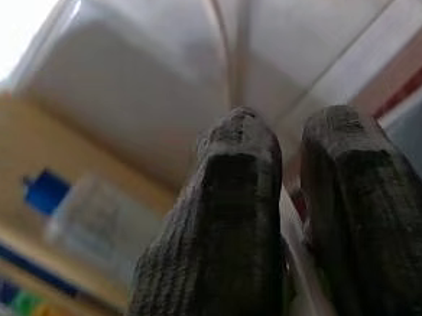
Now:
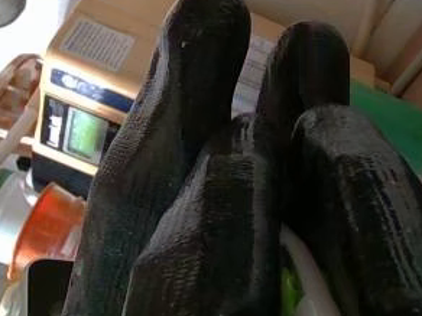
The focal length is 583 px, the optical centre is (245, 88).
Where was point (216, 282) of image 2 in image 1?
on the gripper
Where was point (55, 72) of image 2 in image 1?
out of view
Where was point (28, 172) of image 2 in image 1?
out of view
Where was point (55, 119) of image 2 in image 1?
out of view
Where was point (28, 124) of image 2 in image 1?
out of view
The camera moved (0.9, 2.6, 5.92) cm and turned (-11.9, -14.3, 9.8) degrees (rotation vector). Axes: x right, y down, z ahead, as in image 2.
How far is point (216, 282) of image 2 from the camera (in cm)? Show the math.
Match in image 1: it moves with the camera, so can't triangulate
Depth by eye ≈ 5.7 cm
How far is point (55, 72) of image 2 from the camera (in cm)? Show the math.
Match in image 1: out of view, so can't triangulate
Depth by eye ≈ 45.5 cm
